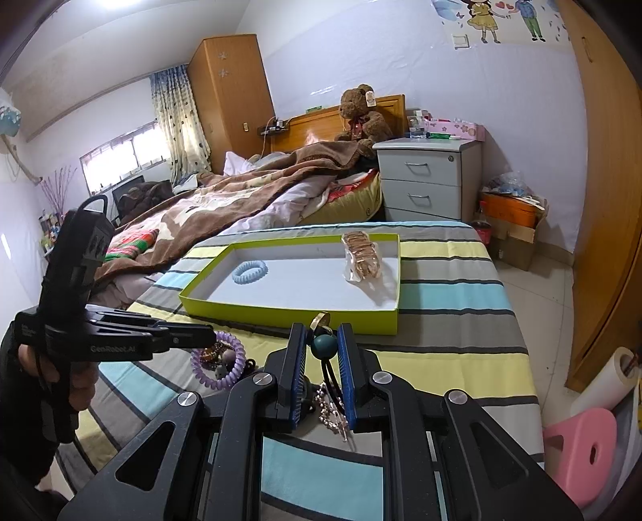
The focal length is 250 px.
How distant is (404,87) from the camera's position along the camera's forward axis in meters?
1.105

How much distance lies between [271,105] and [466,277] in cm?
249.1

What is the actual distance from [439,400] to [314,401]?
13.0cm

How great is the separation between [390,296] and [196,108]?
300.9 cm

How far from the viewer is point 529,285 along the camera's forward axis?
82.1 centimetres

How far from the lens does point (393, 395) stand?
0.222 feet

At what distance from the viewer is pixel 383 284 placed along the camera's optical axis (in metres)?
0.285

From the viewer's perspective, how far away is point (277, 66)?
1.706m

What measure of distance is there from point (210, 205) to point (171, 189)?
5.130 ft

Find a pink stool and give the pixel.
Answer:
(581,453)

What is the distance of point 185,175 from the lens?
2370 mm

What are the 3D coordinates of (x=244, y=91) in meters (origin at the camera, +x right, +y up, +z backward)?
(-0.706, 1.684, -1.821)

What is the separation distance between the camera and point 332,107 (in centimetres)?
148.7

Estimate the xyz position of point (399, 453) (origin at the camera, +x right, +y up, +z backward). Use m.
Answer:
(0.019, -0.045, -0.045)

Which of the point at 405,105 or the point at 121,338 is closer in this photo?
the point at 121,338

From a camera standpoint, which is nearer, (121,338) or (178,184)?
(121,338)

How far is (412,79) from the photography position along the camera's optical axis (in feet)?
3.399

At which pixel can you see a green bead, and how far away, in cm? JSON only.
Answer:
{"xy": [324, 346], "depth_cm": 11.5}

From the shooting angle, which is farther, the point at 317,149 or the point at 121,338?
the point at 317,149
